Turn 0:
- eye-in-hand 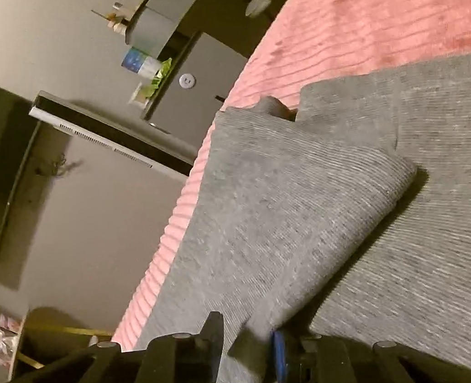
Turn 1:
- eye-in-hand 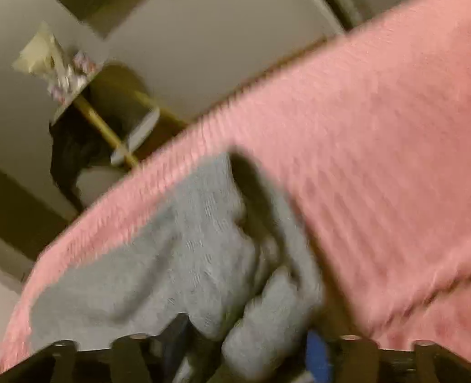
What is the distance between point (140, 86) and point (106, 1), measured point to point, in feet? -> 2 feet
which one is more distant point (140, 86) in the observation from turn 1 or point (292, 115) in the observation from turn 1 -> point (140, 86) in the observation from turn 1
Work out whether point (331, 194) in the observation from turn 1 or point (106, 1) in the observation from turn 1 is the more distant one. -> point (106, 1) in the observation from turn 1
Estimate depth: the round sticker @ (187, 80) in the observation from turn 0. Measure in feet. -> 4 feet
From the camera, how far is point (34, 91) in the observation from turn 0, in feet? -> 4 feet
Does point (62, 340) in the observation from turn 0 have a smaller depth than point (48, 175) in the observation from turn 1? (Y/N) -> Y
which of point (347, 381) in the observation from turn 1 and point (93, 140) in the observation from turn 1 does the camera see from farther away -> point (93, 140) in the observation from turn 1
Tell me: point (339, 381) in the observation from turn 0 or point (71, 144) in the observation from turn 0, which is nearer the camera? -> point (339, 381) in the observation from turn 0
